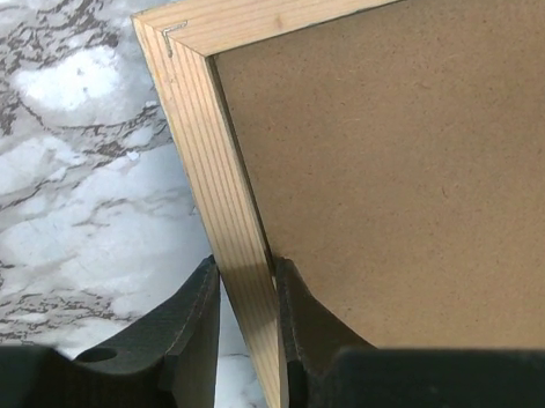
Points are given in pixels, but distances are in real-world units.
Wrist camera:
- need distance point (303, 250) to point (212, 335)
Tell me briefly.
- The distance is about 7.3 centimeters.
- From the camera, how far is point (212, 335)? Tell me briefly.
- I'd estimate 8.4 centimeters.
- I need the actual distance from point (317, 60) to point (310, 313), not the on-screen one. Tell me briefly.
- Close to 7.6 centimeters.
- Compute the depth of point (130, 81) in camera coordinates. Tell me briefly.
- It's 14.0 centimeters away.
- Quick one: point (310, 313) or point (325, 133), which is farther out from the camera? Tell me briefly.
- Point (325, 133), by depth.
